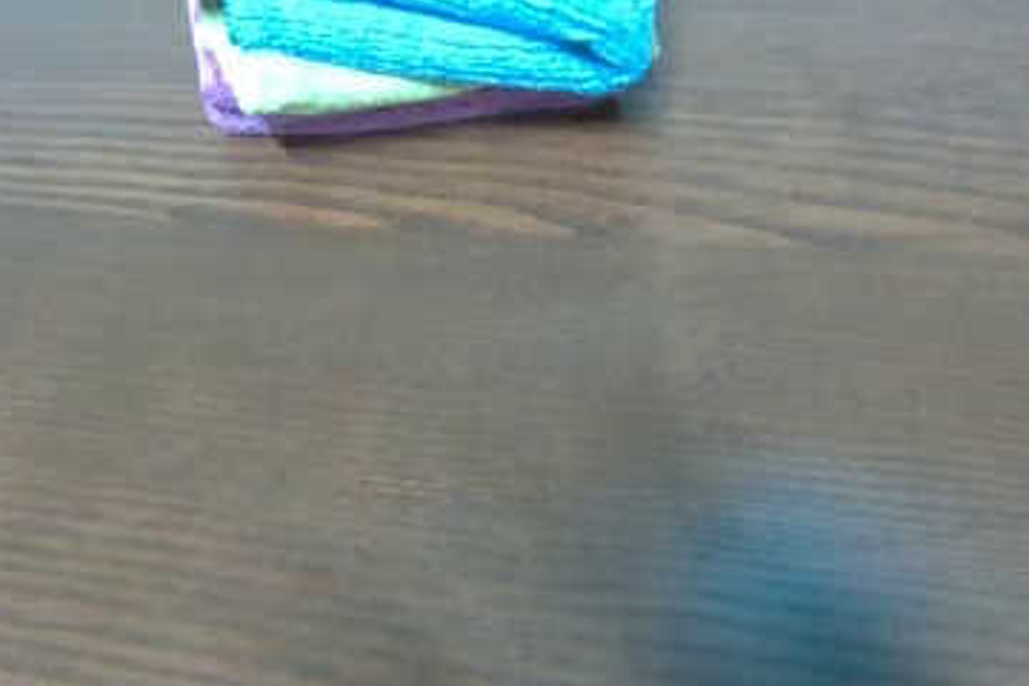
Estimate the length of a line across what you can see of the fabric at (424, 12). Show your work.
Physical size ≈ 13.2 cm
Edges: (227, 12), (653, 12)
Size in pixels = 653 - 227 = 426 px
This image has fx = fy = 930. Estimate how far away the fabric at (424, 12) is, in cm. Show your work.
Distance = focal length · physical size / size in pixels = 930 · 13.2 / 426 = 28.8 cm
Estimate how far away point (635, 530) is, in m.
0.233
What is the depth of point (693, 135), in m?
0.327
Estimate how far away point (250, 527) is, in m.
0.239
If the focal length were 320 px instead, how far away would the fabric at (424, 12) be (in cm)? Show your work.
Distance = focal length · physical size / size in pixels = 320 · 13.2 / 426 = 9.9 cm
